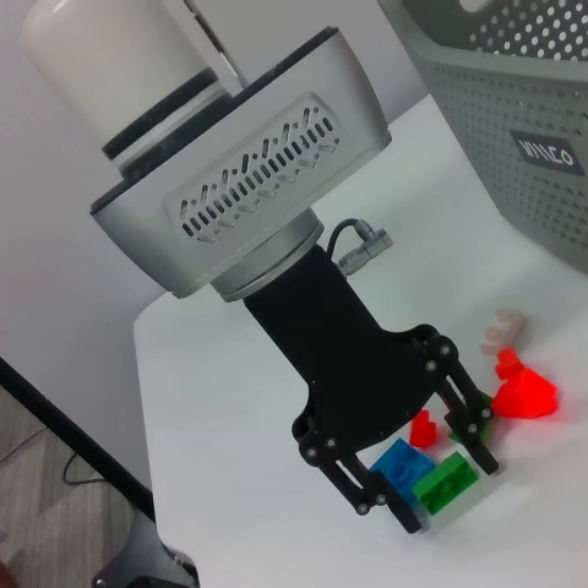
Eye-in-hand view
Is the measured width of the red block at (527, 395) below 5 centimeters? Yes
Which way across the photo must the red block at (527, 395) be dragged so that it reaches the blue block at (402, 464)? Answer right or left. left
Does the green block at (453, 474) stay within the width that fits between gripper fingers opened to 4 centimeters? Yes
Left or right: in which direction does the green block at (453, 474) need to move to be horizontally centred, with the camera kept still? left
